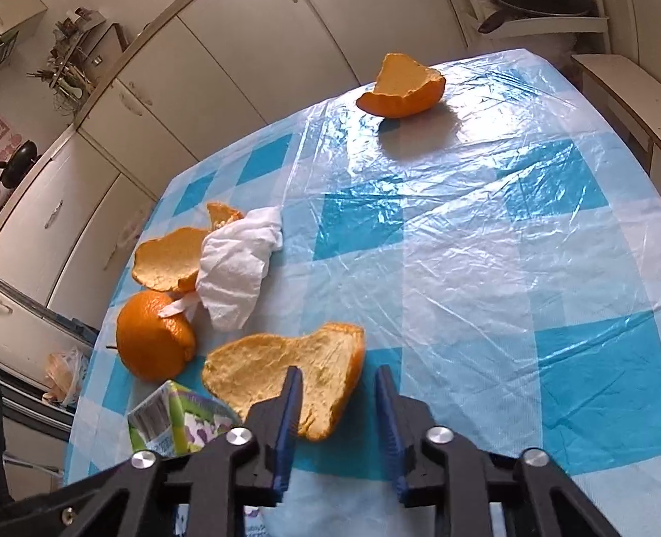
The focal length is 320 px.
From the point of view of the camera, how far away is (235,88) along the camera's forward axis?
950mm

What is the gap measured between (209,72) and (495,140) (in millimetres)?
1073

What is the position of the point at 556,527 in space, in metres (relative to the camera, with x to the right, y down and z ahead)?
(0.046, 0.051, 0.035)

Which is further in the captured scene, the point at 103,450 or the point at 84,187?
the point at 84,187

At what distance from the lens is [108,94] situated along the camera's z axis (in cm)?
90.6

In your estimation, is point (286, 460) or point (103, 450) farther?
point (103, 450)

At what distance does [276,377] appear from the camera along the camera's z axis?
0.430ft

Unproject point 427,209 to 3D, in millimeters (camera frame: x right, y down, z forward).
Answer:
(52, -32, 165)

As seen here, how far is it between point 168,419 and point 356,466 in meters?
0.085

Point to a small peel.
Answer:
(402, 86)

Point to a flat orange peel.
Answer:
(282, 371)

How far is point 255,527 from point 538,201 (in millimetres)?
203

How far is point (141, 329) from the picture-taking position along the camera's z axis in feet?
0.600

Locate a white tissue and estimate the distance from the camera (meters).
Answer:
(235, 267), 0.170 meters

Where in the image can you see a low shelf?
(650, 112)

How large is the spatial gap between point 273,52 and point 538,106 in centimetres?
93.5

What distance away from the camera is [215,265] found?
16.8 centimetres

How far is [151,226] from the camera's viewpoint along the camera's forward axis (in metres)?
0.374

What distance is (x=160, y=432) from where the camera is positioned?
119 millimetres

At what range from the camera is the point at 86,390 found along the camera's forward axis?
0.255 meters

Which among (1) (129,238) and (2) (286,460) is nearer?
(2) (286,460)
